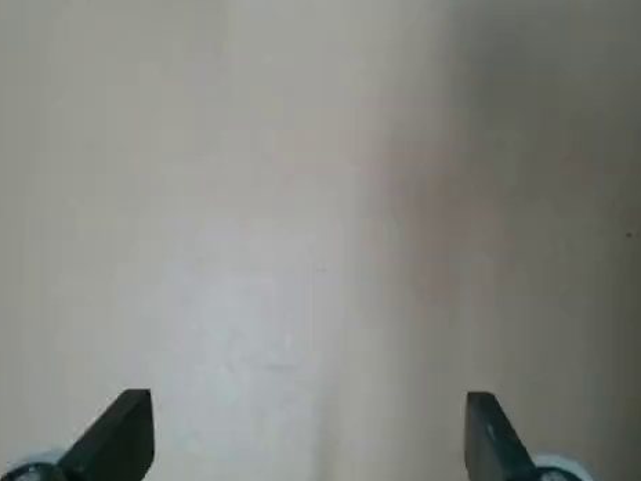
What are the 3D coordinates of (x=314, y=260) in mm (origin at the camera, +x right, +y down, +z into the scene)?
(-6, 19, 530)

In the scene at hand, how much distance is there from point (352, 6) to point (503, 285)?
0.31 metres

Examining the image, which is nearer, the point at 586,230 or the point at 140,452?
the point at 140,452

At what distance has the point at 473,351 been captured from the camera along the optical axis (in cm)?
52.7

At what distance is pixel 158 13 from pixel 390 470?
0.51 meters

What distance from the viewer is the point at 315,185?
20.67 inches

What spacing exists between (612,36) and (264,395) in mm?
491

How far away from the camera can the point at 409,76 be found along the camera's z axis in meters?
0.51

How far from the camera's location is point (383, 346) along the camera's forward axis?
0.53 meters

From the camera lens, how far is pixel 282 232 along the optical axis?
0.53m

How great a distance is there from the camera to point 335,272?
52.9cm

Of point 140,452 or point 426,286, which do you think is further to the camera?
point 426,286

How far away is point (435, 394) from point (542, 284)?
0.15 metres

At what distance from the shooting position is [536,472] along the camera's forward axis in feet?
0.33

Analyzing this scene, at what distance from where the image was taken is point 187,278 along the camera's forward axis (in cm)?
53.7

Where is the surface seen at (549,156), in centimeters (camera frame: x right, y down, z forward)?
(22.3, -8.2, 51.1)

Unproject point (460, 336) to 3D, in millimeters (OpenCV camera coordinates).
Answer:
(139, 95, 527)

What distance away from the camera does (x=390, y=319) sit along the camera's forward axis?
0.53m

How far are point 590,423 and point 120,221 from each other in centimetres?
50.8

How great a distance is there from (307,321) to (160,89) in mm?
270

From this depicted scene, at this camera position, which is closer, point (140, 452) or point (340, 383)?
point (140, 452)
